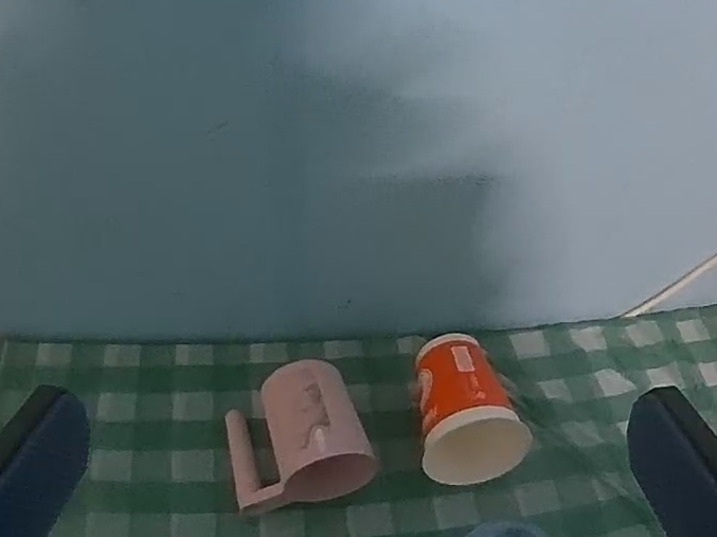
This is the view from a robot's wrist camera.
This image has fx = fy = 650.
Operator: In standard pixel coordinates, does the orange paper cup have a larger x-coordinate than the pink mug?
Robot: yes
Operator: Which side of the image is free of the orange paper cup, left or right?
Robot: left
